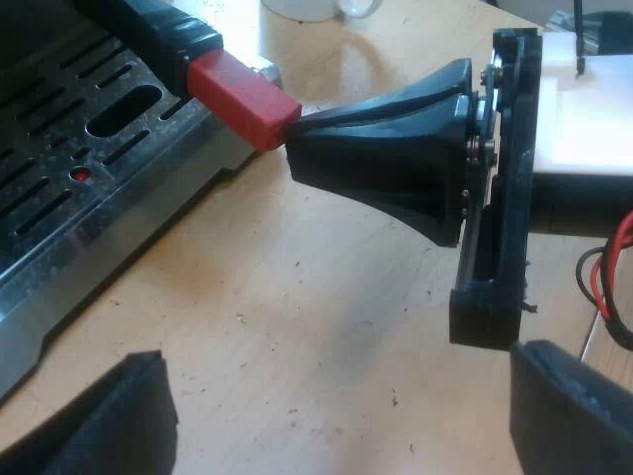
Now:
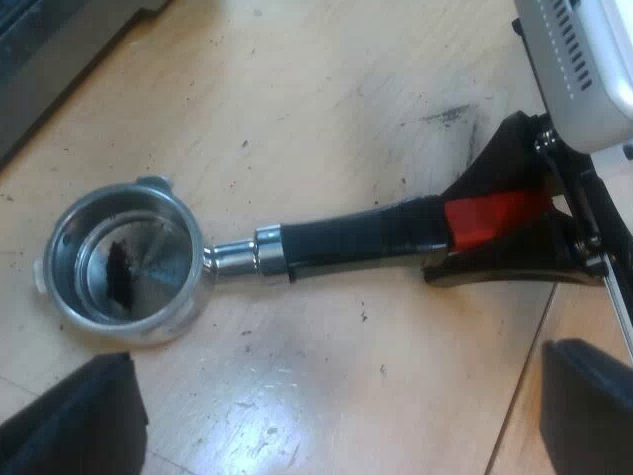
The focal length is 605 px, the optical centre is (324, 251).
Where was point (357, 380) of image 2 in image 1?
[388, 456]
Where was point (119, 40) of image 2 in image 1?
[206, 192]
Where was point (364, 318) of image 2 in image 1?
[395, 403]
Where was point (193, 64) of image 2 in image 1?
[260, 207]
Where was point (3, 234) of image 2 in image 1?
[110, 329]
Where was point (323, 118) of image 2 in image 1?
[361, 245]
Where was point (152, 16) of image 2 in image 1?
[232, 175]
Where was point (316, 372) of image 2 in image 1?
[352, 447]
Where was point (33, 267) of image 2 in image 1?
hidden
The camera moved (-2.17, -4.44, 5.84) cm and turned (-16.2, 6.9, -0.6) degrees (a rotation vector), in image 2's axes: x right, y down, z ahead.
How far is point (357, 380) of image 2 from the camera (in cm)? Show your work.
Same point in image 1: (388, 456)
Lens distortion: small
Without the rotation = (388, 456) rotated by (16.2, -6.9, 0.6) degrees = (312, 277)
Shift in y = 277 - 380 = -103 px
Pixels from centre = 277 - 251 = 26 px
Depth = (focal length · move down - pixels from centre · move ahead) / shift = (605 · (-4.44) - 26 · 5.84) / (-103) = (-2686.2 - 151.84) / (-103) = -2838.04 / (-103) = 27.6 cm
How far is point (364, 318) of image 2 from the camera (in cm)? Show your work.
Same point in image 1: (395, 403)
Lens distortion: small
Without the rotation = (395, 403) rotated by (16.2, -6.9, 0.6) degrees = (320, 229)
Shift in y = 229 - 318 = -89 px
Pixels from centre = 229 - 251 = -22 px
Depth = (focal length · move down - pixels from centre · move ahead) / shift = (605 · (-4.44) - (-22) · 5.84) / (-89) = (-2686.2 - (-128.48)) / (-89) = -2557.72 / (-89) = 28.7 cm
